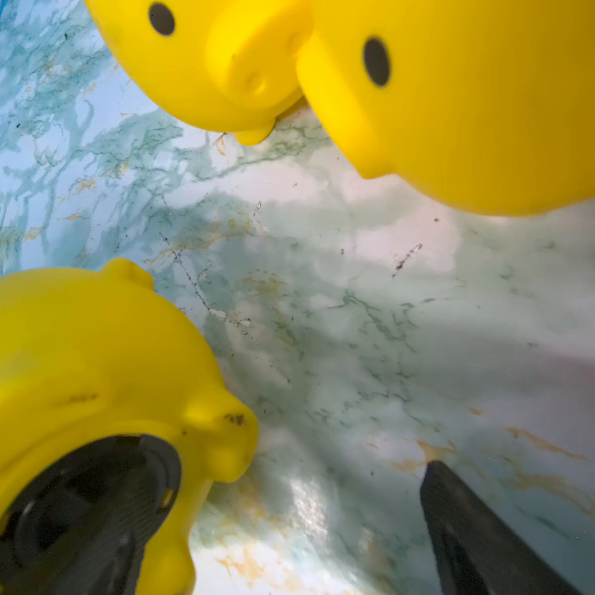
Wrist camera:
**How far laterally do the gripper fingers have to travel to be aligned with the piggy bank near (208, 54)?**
The arm's lateral step to align the jaws with the piggy bank near (208, 54) is 2.3 centimetres to the left.

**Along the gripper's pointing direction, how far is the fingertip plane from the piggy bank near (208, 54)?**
Measured along the approach axis, the fingertips are short of the piggy bank near (208, 54) by 6.1 centimetres.

